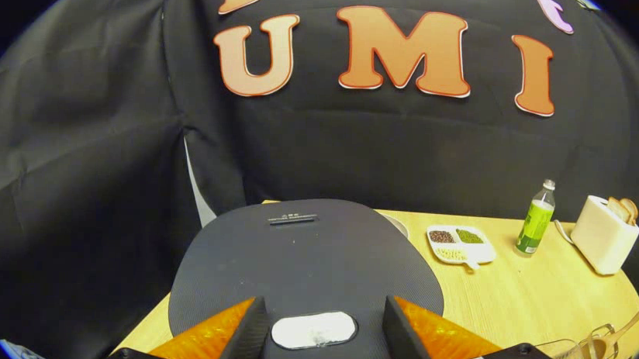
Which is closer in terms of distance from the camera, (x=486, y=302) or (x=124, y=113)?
(x=486, y=302)

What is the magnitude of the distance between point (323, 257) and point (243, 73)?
759mm

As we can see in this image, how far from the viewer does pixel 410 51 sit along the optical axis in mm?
561

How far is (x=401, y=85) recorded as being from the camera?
24.00 inches

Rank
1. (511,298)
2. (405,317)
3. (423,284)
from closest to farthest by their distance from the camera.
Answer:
(405,317) → (423,284) → (511,298)

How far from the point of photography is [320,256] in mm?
196

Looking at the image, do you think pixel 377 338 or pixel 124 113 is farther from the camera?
pixel 124 113

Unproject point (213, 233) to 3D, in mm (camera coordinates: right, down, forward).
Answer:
(-108, 59, 229)

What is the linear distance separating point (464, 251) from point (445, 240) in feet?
0.204

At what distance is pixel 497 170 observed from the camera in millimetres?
612

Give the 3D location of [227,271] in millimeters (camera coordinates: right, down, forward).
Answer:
(-74, 82, 175)

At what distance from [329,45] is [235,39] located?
329 millimetres

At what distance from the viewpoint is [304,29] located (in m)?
0.610

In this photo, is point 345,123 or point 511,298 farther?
point 345,123

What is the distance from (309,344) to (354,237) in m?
0.123

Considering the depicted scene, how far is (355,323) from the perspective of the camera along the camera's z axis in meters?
0.127

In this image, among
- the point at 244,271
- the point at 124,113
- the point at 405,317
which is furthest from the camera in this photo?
the point at 124,113

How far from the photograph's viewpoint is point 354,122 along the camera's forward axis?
68.8cm

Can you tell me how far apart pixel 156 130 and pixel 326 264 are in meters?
0.850

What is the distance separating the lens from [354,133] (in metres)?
0.701

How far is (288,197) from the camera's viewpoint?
2.833 feet

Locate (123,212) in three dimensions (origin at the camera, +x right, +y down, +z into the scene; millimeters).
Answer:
(-628, 99, 607)

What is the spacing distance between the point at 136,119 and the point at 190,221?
0.536m
